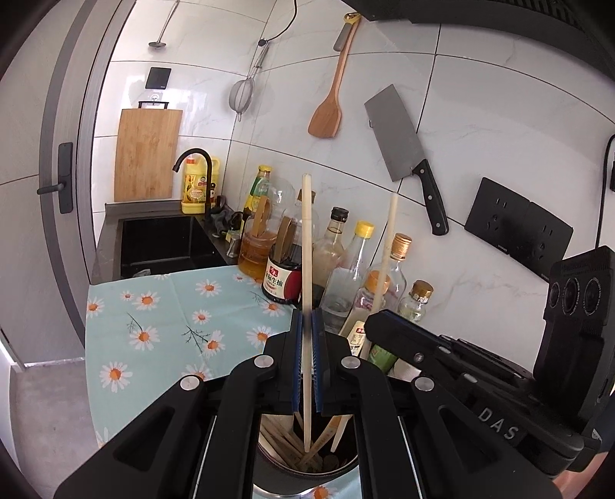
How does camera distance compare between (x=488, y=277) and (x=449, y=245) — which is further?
(x=449, y=245)

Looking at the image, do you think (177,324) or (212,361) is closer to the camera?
(212,361)

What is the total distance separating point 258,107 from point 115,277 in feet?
2.342

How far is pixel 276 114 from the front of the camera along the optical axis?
2.100 ft

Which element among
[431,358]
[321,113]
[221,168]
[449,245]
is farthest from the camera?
[221,168]

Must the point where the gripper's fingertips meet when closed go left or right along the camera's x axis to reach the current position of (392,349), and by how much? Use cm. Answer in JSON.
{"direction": "right", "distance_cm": 4.7}

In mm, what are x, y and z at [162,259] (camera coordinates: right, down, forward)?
(-614, 11, 862)

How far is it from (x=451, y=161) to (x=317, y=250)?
304 mm

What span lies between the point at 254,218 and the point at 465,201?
44.8 centimetres

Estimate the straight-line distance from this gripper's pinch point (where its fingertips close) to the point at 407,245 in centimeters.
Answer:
28.3

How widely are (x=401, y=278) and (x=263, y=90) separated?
0.775m

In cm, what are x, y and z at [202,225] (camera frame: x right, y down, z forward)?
(-40.3, -12.1, 83.2)

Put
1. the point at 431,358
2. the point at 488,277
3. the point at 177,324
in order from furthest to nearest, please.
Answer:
the point at 177,324
the point at 488,277
the point at 431,358

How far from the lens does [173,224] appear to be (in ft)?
2.762

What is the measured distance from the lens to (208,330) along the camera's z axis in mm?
413

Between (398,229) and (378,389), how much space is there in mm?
382

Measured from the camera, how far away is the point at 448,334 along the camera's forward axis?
0.348m

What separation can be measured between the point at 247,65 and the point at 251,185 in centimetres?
56.3

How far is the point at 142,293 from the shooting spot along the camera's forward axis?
43.0cm

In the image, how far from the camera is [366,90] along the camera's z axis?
0.403m

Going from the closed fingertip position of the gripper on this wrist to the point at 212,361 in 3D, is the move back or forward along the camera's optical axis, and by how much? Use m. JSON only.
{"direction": "forward", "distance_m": 0.223}

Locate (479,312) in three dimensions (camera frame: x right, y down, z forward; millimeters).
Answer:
(275, 90, 305)

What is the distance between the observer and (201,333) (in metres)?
0.400

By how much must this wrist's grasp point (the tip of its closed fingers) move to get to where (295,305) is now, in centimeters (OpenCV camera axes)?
(-3.3, 8.0, 42.2)

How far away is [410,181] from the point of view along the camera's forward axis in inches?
14.84

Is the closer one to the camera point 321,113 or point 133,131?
point 321,113

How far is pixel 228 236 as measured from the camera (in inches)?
29.35
